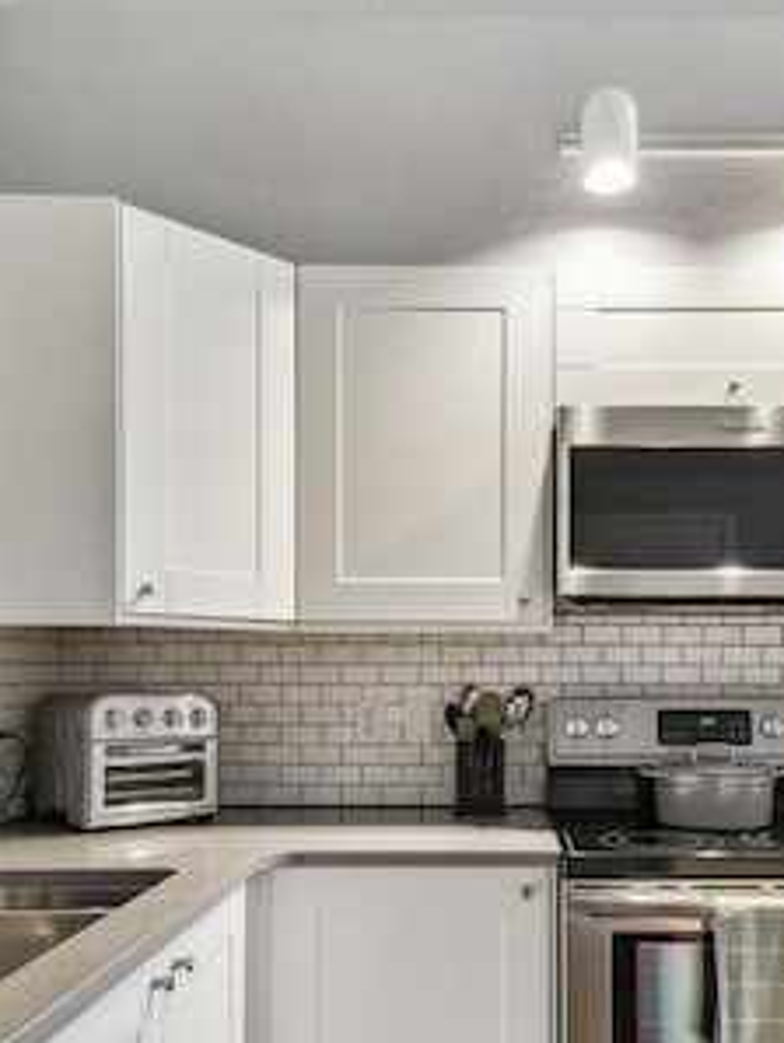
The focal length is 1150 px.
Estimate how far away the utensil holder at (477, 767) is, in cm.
272.7
